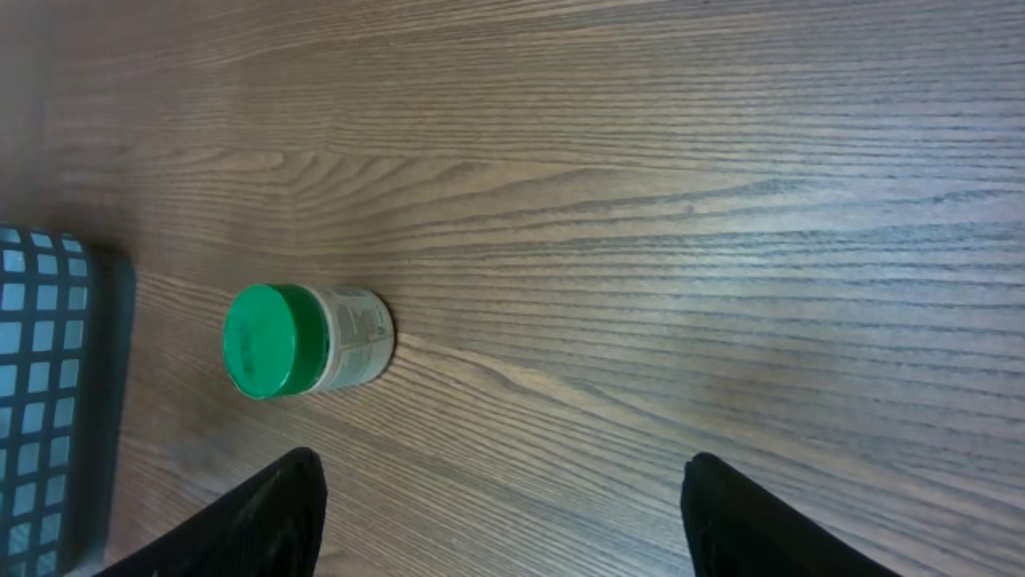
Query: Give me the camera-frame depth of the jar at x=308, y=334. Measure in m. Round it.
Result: 0.29 m
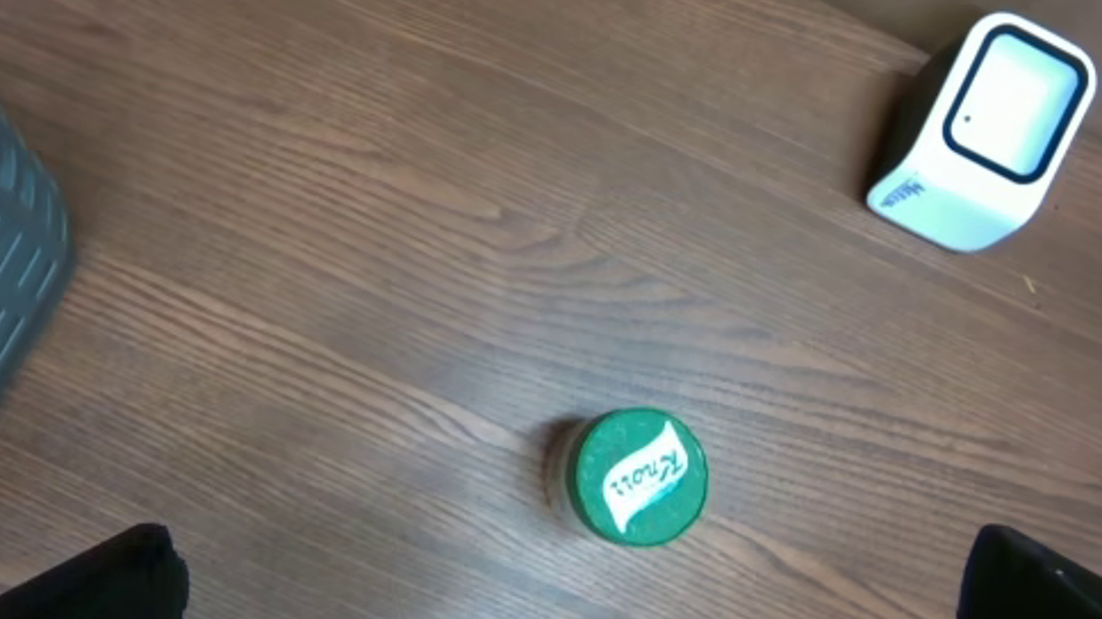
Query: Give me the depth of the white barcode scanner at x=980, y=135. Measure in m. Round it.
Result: 0.45 m
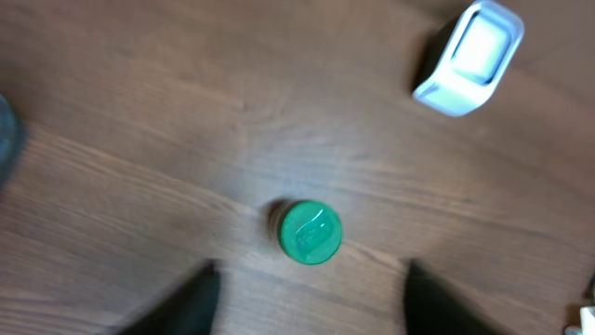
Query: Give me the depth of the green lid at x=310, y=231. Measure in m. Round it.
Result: 0.31 m
